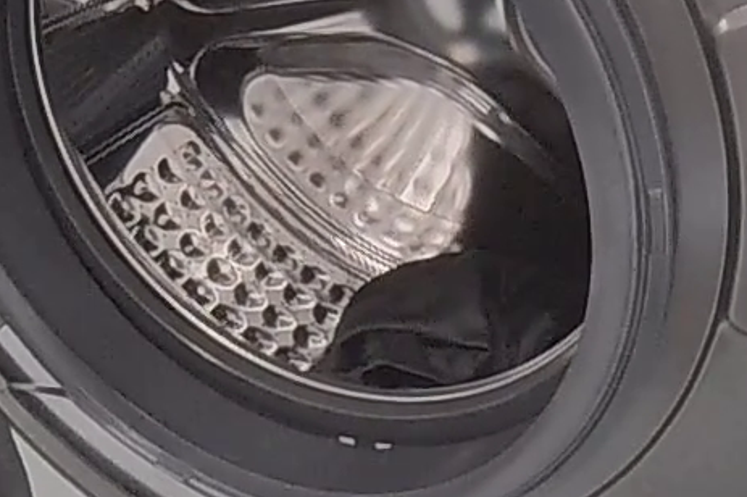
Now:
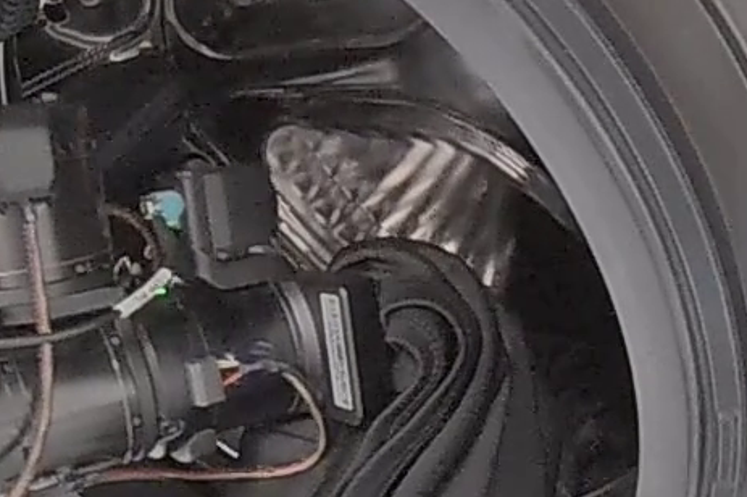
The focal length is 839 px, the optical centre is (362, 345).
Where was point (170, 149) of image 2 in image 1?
[153, 96]
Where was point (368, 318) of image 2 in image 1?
moved
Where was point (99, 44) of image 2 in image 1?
[86, 3]
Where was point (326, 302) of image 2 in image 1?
moved
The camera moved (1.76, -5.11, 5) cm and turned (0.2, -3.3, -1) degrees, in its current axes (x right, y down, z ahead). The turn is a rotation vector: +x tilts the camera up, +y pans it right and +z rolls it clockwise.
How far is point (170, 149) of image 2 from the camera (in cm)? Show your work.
In image 1: (153, 96)
Lens distortion: too large to triangulate
Estimated depth ≈ 57.1 cm
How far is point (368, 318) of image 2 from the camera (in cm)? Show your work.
In image 1: it moved, so can't triangulate
Estimated depth ≈ 27.1 cm
